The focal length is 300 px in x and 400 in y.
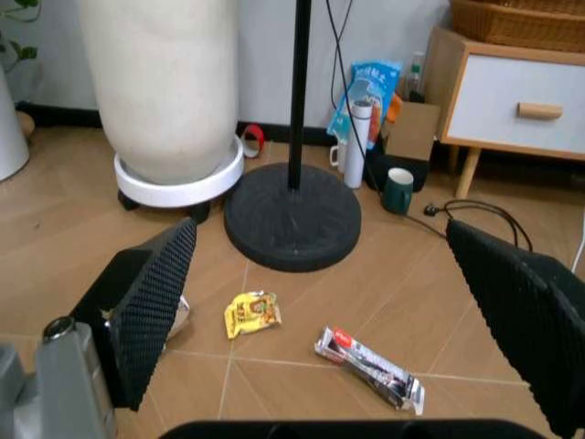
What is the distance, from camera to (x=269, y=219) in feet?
2.784

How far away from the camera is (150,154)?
0.769 m

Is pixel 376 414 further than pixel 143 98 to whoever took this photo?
No

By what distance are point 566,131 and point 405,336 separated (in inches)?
29.55

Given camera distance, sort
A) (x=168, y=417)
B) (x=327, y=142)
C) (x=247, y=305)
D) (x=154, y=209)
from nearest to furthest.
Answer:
1. (x=168, y=417)
2. (x=247, y=305)
3. (x=154, y=209)
4. (x=327, y=142)

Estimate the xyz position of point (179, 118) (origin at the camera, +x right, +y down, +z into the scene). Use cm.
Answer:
(-28.0, -19.5, 74.5)

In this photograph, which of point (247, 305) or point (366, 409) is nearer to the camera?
point (366, 409)

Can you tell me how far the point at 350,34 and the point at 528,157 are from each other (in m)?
0.884

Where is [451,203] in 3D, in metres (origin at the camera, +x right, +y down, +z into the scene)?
(0.565, -0.047, 1.037)

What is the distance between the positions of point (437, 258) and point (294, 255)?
41.9 centimetres

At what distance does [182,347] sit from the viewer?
62.3 cm

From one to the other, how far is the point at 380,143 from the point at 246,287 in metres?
0.625

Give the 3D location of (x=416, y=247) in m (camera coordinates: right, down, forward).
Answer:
(0.373, 0.058, 0.877)

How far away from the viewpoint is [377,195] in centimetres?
105.5

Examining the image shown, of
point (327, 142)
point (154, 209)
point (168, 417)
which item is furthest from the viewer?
point (327, 142)

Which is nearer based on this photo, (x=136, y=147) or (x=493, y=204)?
(x=136, y=147)

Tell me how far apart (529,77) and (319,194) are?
2.168 ft

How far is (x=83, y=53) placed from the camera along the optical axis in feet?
3.948

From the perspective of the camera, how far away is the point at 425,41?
1.129 meters

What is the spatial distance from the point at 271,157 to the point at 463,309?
0.777 meters

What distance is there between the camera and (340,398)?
56.9cm

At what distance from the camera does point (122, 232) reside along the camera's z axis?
856 millimetres

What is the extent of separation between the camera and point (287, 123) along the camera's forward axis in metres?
1.287
